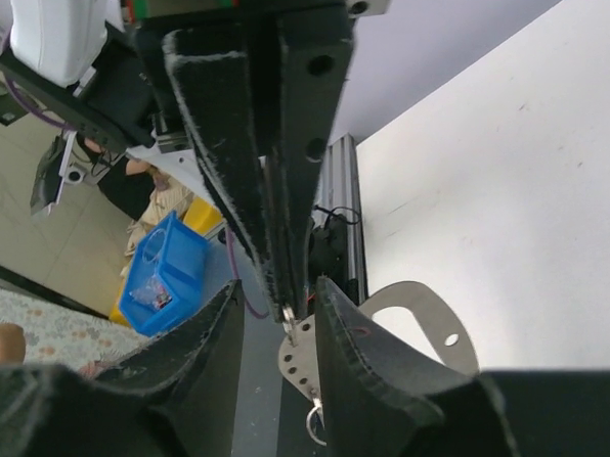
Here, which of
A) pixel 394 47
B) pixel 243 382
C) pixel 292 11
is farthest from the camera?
pixel 394 47

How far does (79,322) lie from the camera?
2.410 m

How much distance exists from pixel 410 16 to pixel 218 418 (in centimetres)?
71.8

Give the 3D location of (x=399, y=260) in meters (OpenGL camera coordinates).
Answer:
(0.120, -0.041, -0.572)

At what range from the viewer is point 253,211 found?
0.159 m

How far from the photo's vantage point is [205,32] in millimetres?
117

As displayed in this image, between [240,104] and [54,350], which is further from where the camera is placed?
[54,350]

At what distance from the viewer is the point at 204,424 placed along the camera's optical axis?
0.069 meters

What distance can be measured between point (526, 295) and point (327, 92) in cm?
37.1

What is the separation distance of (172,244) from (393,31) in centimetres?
59.9

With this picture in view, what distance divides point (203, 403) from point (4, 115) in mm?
798

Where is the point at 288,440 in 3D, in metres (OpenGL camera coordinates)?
(-0.021, -0.259, -0.534)

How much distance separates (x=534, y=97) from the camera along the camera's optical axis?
1.839ft

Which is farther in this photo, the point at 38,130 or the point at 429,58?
the point at 38,130

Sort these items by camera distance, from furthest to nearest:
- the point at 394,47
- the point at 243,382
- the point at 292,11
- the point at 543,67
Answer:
the point at 394,47, the point at 243,382, the point at 543,67, the point at 292,11

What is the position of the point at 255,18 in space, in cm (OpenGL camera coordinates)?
(-1.4, 5.7, -12.0)

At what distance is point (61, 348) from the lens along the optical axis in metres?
2.298

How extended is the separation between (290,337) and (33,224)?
2852 mm

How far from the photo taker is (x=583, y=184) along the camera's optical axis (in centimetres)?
44.8

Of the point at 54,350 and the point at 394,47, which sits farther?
the point at 54,350

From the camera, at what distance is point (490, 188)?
53.1 centimetres

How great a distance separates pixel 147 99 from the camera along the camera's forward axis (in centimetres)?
43.7

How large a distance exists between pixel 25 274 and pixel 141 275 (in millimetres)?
1870
